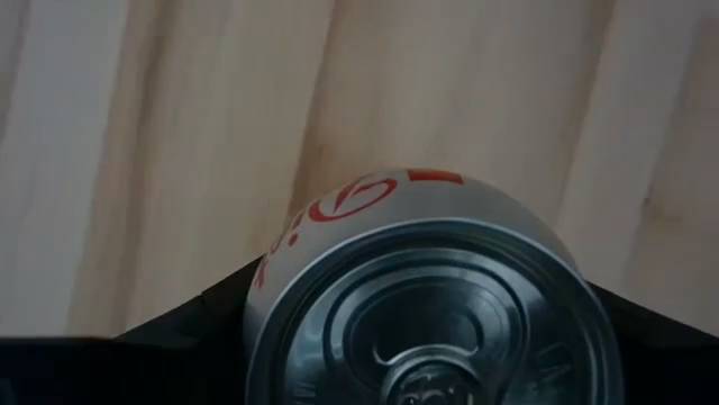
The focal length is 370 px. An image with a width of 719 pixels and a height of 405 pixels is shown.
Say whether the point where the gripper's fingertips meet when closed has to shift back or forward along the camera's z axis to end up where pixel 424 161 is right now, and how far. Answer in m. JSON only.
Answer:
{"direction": "forward", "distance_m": 0.075}

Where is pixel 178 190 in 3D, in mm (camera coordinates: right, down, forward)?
(-89, -7, 175)

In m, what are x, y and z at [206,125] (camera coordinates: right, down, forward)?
(-0.075, -0.039, 0.174)

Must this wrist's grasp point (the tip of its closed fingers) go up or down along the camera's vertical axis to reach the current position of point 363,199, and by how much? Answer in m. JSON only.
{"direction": "up", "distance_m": 0.020}

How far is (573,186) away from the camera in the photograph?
0.635ft

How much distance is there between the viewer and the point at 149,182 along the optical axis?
0.173 metres

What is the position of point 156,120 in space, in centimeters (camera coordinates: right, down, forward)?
(-9.7, -4.0, 17.2)

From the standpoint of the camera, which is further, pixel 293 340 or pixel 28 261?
pixel 28 261

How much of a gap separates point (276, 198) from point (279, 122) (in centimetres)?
3.7

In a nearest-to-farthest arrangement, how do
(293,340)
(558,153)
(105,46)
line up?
(293,340), (105,46), (558,153)

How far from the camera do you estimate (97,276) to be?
0.572 ft

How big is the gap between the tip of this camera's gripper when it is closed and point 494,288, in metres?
0.042

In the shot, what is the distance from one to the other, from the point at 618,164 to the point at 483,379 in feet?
0.584

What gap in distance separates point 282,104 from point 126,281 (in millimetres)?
115

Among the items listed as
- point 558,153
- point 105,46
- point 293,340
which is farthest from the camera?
point 558,153

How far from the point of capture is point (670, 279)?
20.3cm

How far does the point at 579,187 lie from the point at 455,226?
162mm

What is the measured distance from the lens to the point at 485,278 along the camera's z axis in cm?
7.0

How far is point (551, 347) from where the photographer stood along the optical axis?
0.072 metres

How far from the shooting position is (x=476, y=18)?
18.1 cm

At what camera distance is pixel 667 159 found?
0.647 feet

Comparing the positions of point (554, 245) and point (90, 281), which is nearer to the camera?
point (554, 245)

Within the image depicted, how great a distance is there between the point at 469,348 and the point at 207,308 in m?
0.051

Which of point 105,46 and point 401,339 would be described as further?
point 105,46

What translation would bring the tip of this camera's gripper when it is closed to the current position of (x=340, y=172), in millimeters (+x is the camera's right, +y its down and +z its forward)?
(-21, -36, 72)

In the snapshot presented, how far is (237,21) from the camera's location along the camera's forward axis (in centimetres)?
17.1

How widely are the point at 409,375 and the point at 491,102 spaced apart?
6.09 inches
